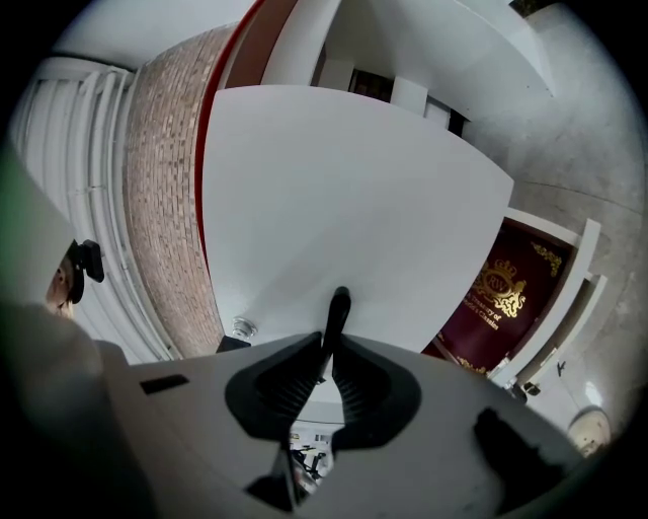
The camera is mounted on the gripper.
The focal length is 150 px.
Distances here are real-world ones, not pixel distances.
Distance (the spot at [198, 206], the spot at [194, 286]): 132.7 cm
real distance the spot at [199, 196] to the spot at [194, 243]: 105.7 cm
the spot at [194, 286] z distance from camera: 104.4 cm
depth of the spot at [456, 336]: 20.4 cm
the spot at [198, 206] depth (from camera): 15.9 cm
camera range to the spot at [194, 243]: 87.9 cm
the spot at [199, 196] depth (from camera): 15.4 cm
